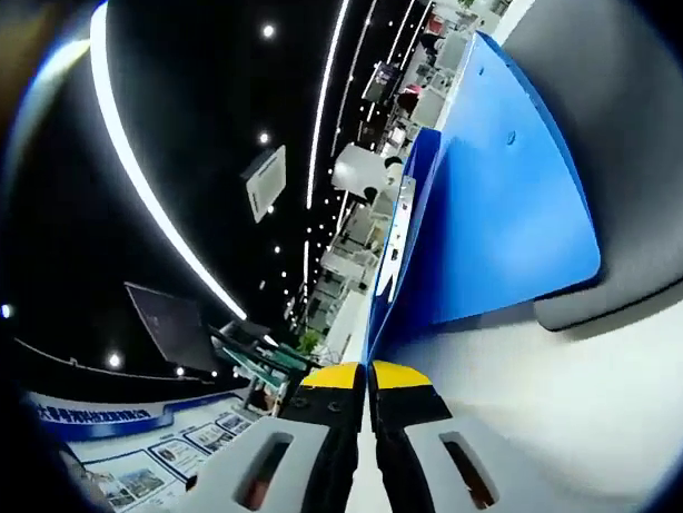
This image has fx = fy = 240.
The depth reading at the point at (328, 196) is 5.7 m.
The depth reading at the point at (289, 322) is 5.8 m.
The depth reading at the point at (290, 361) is 1.6 m.
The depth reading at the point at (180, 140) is 1.8 m.
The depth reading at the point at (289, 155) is 3.9 m.
